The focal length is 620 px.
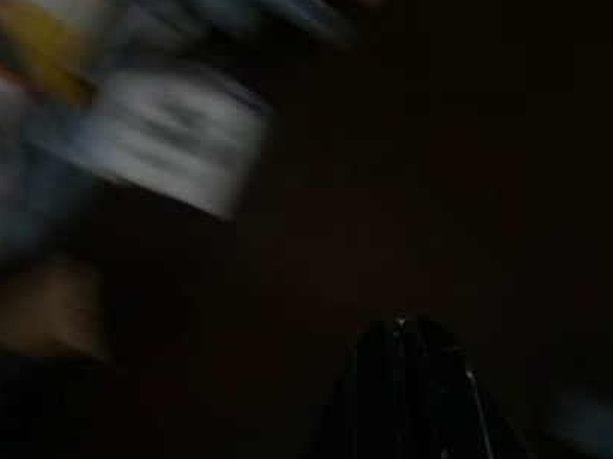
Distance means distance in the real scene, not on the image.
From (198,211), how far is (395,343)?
168 mm

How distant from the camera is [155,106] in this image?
291 mm

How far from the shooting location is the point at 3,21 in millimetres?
374

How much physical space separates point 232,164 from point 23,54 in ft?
0.653

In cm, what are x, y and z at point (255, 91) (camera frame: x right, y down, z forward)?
(-2.1, -5.5, 25.1)

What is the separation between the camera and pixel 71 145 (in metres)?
0.326

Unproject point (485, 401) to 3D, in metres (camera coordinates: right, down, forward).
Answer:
(0.022, 0.021, 0.074)

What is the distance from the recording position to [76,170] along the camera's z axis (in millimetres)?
317

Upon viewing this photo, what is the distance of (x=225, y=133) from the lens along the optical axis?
0.254m

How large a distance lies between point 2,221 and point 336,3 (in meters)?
0.225

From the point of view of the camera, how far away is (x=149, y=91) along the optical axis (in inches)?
11.71

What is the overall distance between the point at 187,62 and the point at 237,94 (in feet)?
0.143

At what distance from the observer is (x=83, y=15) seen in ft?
1.155

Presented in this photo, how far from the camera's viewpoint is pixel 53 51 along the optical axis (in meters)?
0.363

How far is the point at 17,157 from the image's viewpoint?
34.6 centimetres

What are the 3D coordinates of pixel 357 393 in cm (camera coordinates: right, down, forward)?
(0.7, 2.2, 8.0)
